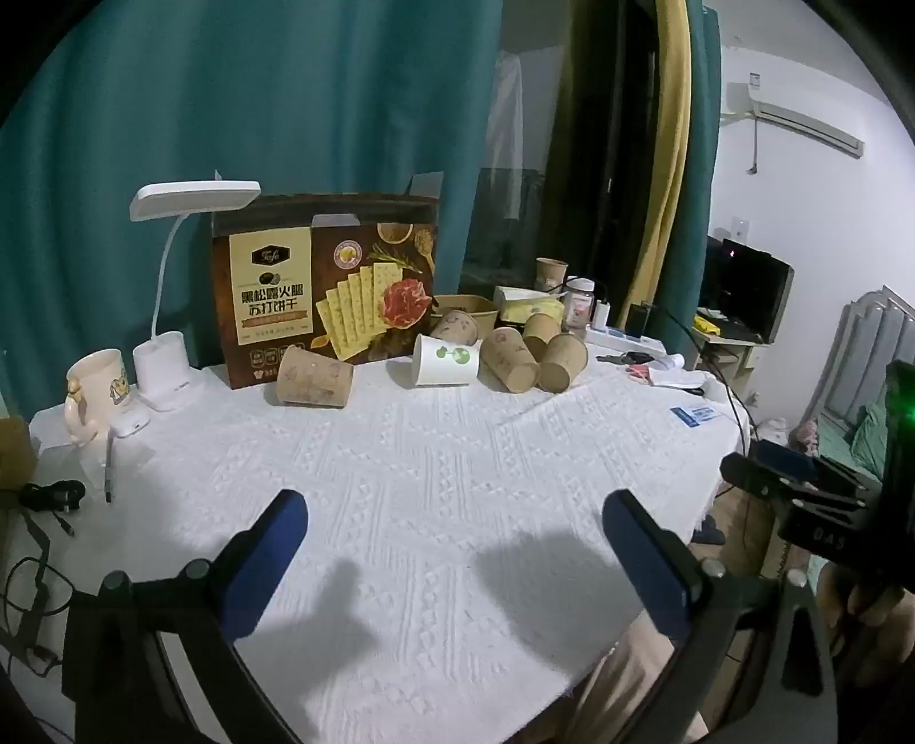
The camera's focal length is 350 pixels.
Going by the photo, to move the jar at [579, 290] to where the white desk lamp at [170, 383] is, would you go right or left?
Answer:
Left
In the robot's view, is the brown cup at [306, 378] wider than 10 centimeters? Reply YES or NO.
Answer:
NO
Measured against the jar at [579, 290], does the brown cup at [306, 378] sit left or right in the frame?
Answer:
Left
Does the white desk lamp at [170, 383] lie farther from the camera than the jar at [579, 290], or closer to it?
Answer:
Closer
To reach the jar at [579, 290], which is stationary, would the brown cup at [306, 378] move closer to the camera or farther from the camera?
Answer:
Farther
